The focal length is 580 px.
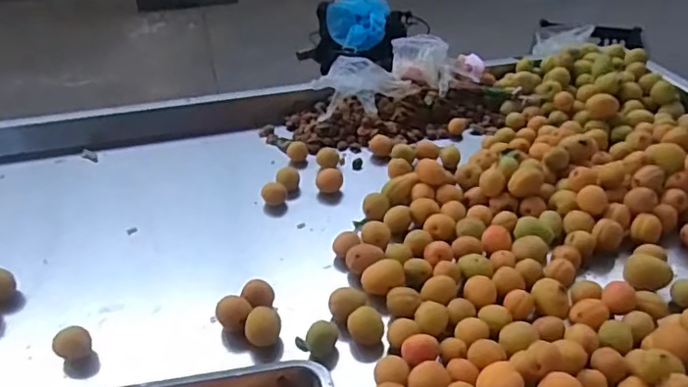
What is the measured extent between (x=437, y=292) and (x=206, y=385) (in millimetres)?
274

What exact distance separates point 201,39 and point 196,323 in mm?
2171

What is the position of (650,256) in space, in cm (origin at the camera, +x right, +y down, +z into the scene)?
(37.4, 7.7, 68.5)

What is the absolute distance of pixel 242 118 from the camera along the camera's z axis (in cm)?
106.9

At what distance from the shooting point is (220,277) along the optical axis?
2.452ft

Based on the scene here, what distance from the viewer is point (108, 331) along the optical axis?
0.672 metres

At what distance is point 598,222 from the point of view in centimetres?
74.3

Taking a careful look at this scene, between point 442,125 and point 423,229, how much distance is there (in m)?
0.316

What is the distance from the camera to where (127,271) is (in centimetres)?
75.5

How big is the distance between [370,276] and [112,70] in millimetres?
2013

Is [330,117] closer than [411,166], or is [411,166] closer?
[411,166]

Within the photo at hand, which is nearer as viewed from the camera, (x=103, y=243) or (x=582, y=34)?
(x=103, y=243)

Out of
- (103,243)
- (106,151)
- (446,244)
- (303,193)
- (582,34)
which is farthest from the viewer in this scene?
(582,34)

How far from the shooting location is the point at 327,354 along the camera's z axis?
0.620 m

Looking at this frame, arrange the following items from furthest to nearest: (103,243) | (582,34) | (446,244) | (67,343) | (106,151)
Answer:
(582,34) → (106,151) → (103,243) → (446,244) → (67,343)

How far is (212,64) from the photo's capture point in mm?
2408

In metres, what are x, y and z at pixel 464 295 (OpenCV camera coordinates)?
(0.142, 0.120, 0.671)

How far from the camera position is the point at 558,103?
3.331 feet

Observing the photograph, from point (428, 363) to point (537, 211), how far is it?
0.325 m

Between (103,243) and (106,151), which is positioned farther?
(106,151)

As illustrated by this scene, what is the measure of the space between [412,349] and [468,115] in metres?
0.564

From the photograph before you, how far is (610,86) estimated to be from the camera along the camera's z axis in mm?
1014

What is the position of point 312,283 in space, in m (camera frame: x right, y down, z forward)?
(-0.040, 0.116, 0.737)
